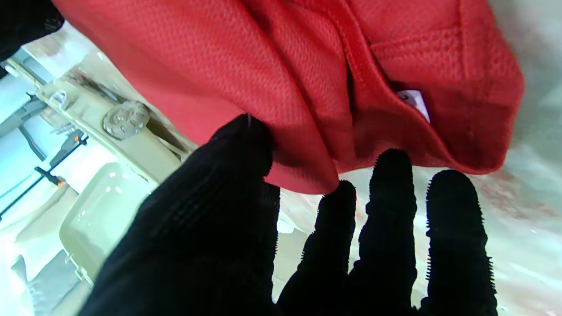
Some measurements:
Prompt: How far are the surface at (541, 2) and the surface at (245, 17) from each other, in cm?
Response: 7.8 cm

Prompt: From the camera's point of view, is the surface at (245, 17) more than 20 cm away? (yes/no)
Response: No

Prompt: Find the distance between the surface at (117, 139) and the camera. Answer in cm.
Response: 39.1 cm

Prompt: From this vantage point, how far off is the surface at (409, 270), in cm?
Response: 10.6 cm

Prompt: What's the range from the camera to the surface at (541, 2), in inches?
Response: 2.8 in

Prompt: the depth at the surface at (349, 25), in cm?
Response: 9.6 cm

